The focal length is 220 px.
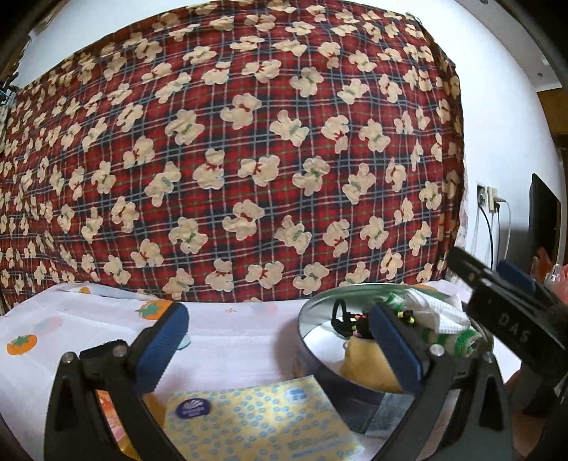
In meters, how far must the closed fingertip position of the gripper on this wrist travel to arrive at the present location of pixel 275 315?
0.280

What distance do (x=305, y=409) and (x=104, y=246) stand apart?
48.0 centimetres

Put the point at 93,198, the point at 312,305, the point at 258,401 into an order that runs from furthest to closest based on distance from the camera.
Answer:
the point at 93,198
the point at 312,305
the point at 258,401

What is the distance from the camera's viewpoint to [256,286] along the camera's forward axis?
438 millimetres

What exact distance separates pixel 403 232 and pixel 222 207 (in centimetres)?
41.5

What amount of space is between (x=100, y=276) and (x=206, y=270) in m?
0.286

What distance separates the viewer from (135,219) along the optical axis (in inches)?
14.20

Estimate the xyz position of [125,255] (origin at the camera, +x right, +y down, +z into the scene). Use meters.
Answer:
(-0.322, 0.026, 0.376)

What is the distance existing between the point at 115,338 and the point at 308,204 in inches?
16.74

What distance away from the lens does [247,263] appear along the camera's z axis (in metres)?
0.416

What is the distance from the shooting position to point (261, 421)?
0.112 metres

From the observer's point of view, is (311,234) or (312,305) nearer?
(312,305)

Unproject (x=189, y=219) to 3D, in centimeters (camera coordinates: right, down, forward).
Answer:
(-16.3, -4.3, 37.8)

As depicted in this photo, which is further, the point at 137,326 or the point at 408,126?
the point at 408,126

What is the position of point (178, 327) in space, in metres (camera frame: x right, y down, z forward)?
(-0.050, 0.042, 0.095)

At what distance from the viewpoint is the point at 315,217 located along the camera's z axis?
16.27 inches

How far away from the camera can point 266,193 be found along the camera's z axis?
1.254ft

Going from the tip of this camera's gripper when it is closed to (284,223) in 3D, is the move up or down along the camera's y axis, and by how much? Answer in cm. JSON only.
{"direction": "up", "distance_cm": 7.1}

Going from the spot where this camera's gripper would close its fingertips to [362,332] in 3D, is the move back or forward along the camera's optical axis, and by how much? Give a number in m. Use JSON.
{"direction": "forward", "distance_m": 0.129}

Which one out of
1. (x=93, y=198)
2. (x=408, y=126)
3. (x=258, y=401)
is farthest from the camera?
(x=408, y=126)

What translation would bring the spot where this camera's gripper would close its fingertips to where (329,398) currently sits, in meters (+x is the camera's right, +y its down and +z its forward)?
(0.045, 0.100, 0.018)

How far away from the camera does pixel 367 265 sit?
46.3cm

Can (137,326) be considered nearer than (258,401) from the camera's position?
No

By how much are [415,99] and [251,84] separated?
415 millimetres

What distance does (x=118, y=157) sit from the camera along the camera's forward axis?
0.331 metres

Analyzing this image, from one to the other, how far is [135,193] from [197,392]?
1.229ft

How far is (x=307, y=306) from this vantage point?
29.1 cm
